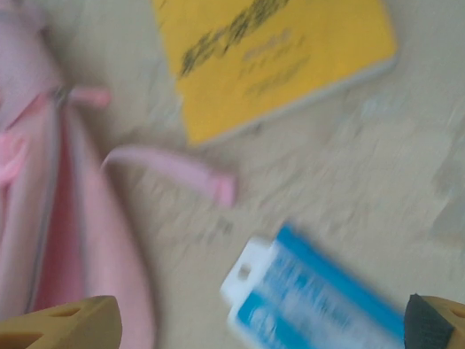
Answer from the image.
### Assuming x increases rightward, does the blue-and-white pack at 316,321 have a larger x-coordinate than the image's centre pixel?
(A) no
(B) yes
B

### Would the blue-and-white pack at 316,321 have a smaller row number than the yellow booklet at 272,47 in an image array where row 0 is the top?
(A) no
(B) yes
A

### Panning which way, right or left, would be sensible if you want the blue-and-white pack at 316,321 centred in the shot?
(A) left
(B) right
B

